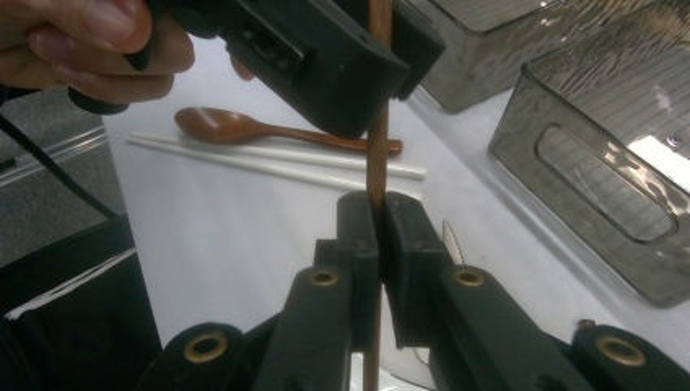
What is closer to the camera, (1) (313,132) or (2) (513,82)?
(1) (313,132)

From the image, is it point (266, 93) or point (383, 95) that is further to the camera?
point (266, 93)

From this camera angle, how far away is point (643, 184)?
0.584ft

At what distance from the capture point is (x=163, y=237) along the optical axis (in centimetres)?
24.8

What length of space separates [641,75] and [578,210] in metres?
0.185

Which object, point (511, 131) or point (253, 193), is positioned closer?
point (511, 131)

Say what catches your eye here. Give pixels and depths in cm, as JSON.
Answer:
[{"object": "stick", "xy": [376, 153], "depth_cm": 8.8}, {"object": "brown spoon", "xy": [244, 127], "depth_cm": 28.3}]

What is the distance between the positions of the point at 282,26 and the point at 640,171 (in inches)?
7.58

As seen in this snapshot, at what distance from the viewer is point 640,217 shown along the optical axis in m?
0.200

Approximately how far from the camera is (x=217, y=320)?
217 mm

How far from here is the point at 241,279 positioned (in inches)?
9.05

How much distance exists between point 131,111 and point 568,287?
370mm

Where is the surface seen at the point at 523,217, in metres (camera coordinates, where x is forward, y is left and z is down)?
(0.245, -0.124, 0.015)

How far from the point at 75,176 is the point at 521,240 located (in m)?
1.311

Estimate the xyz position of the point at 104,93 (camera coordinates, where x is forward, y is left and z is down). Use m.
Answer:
(0.159, 0.109, -0.046)

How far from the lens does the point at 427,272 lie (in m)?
0.070

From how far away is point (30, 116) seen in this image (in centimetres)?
125.6

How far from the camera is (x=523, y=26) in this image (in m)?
0.248
